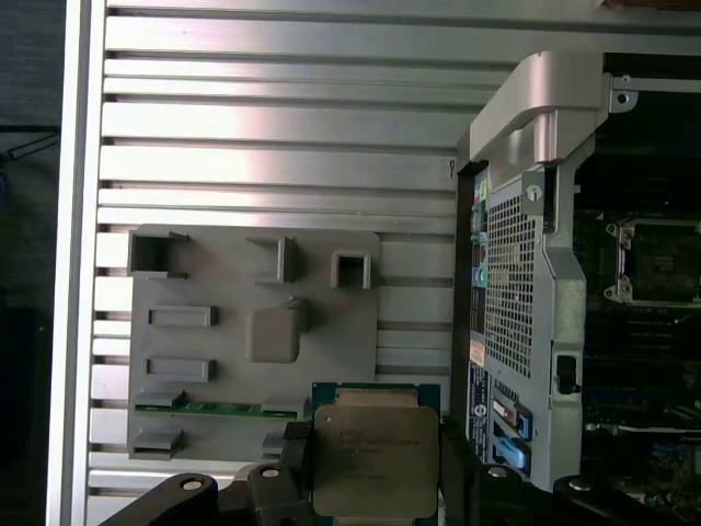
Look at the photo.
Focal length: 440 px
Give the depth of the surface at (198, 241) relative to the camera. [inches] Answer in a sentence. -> Along the camera's viewing axis, the surface at (198, 241) is 15.2 in out.
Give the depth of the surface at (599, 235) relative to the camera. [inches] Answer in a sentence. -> Along the camera's viewing axis, the surface at (599, 235) is 14.6 in out.
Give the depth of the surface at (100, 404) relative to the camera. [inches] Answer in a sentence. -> Along the camera's viewing axis, the surface at (100, 404) is 15.5 in out.
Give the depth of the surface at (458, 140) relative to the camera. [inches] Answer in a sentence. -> Along the camera's viewing axis, the surface at (458, 140) is 14.9 in out.
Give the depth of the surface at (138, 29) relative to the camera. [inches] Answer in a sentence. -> Along the camera's viewing axis, the surface at (138, 29) is 15.6 in out.
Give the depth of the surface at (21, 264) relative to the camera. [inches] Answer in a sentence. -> Along the camera's viewing axis, the surface at (21, 264) is 48.9 in out.
